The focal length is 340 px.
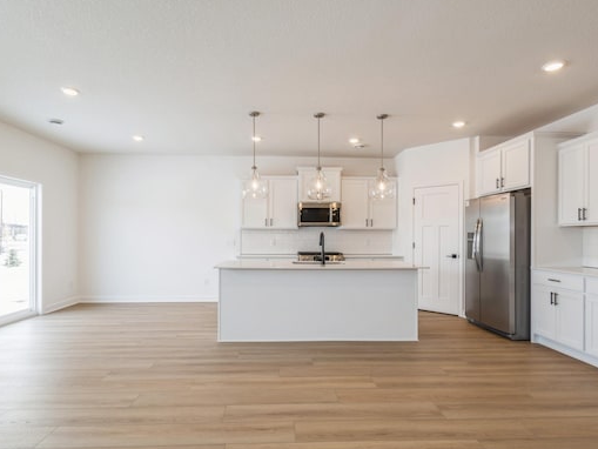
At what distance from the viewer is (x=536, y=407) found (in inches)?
101

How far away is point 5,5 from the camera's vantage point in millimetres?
2081

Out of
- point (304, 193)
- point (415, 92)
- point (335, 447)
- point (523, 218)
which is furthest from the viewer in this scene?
point (304, 193)

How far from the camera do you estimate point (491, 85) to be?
3335 millimetres

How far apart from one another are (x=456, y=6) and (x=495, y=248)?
313 centimetres

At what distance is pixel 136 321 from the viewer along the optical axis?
190 inches

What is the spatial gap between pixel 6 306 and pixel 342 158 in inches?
228

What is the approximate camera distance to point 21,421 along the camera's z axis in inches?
88.8

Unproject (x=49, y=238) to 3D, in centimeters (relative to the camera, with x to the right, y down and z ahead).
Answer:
(-402, 22, 538)

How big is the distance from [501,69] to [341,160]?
3583mm

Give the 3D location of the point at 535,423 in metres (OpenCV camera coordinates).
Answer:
(1.57, 1.33, 2.34)

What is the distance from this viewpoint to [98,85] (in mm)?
3254

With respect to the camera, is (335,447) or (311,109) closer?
(335,447)

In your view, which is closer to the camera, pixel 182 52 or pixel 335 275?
pixel 182 52

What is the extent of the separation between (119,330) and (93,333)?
293mm

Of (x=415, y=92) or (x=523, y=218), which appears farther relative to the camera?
(x=523, y=218)

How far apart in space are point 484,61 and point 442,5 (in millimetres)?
958

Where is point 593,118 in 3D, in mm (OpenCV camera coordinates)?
(3336, -1207, 3969)

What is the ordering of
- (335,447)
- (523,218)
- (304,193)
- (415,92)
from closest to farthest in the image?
(335,447), (415,92), (523,218), (304,193)

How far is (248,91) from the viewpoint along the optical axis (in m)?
3.42

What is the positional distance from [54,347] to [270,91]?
3636 millimetres

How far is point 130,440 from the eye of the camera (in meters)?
2.08

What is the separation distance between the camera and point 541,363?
134 inches
